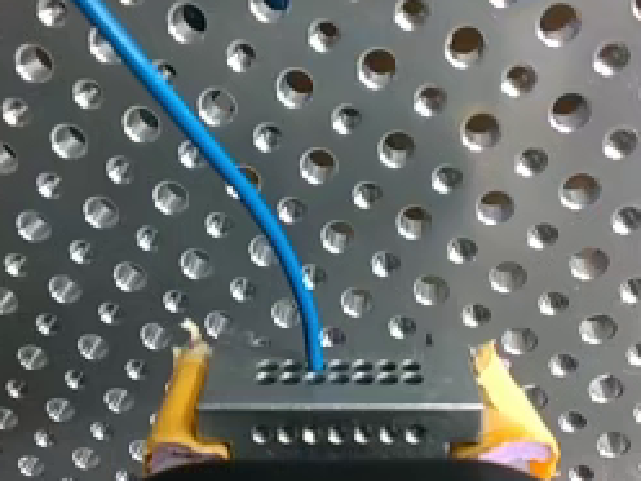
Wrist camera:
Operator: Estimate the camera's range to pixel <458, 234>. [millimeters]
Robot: 198 mm
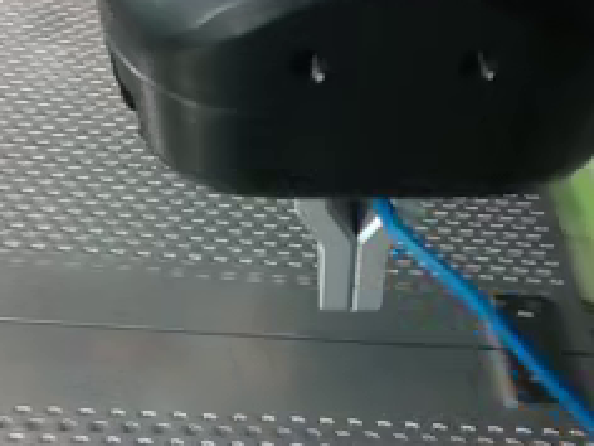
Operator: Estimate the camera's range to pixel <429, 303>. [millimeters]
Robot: 599 mm
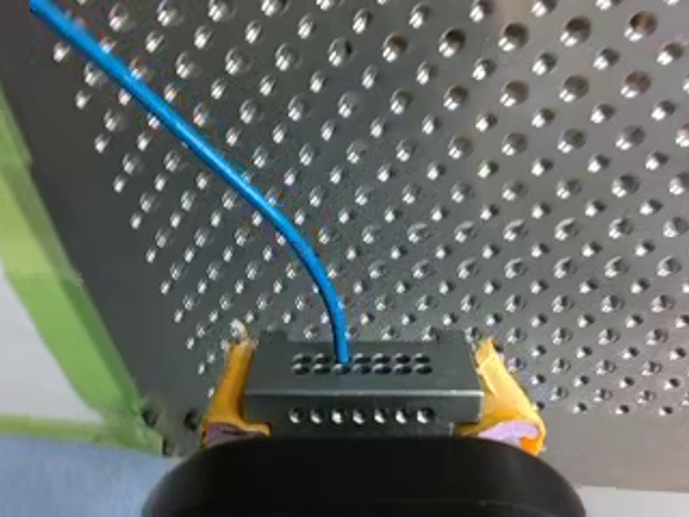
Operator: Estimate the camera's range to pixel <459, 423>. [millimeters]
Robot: 122 mm
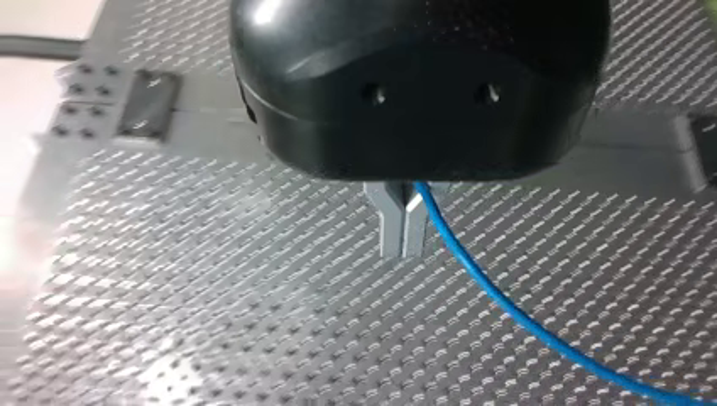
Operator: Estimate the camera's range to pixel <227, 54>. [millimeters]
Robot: 615 mm
